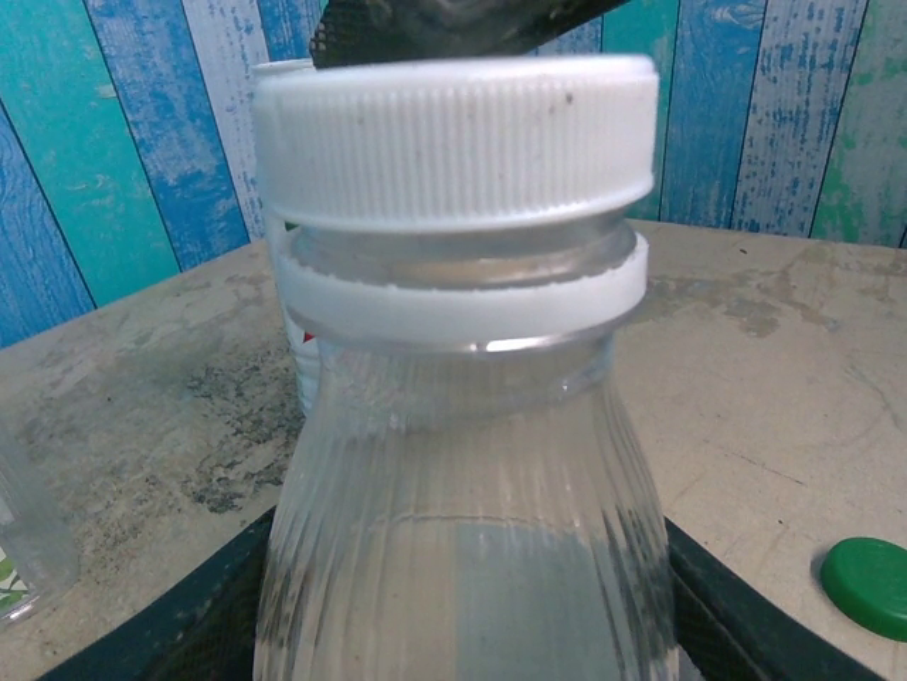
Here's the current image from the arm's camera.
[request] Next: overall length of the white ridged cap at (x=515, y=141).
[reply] 0.043 metres
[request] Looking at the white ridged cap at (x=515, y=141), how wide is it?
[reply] 0.015 metres
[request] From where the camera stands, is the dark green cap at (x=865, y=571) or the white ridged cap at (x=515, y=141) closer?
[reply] The white ridged cap
